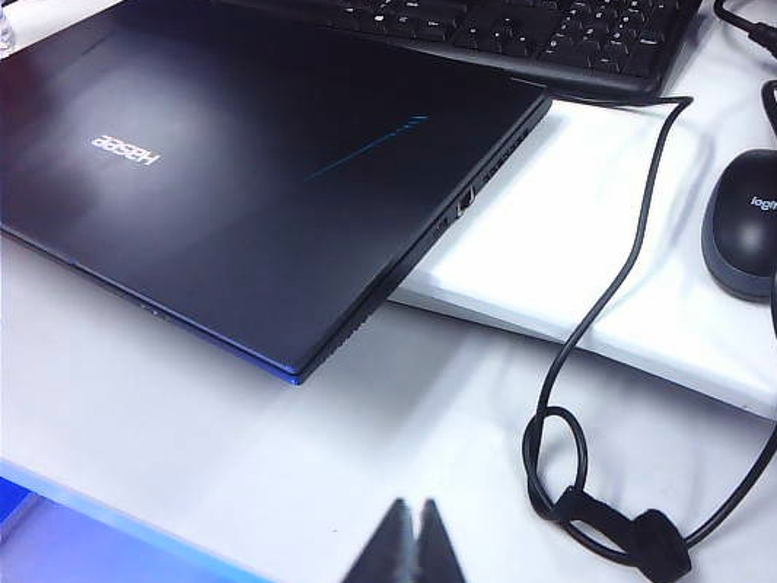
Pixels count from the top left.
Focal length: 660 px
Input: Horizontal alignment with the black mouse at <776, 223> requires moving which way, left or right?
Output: Right.
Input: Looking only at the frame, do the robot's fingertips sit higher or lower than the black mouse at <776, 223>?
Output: Lower.
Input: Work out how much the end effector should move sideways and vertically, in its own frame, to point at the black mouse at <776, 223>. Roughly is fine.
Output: Right 14 centimeters, then down 6 centimeters.
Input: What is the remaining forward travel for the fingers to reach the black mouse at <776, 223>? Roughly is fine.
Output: Approximately 19 centimeters.
